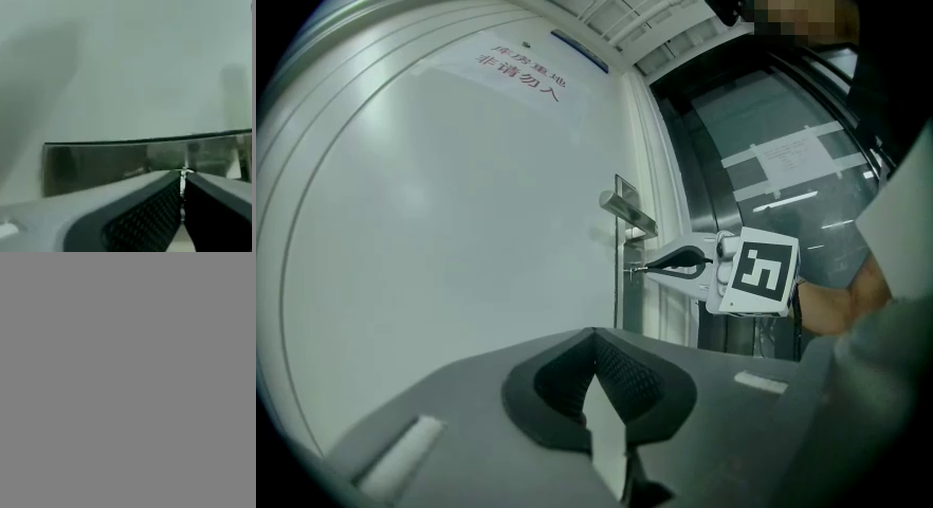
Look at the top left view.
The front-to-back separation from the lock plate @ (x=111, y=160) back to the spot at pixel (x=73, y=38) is 4.3 centimetres.
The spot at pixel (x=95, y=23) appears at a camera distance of 19.7 centimetres.
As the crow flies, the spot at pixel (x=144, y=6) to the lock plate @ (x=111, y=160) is 16.3 centimetres.
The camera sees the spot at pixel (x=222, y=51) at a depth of 14.3 centimetres.
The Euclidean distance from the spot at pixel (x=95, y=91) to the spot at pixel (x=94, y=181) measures 8.1 centimetres.
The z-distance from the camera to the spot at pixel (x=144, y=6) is 17.9 centimetres.
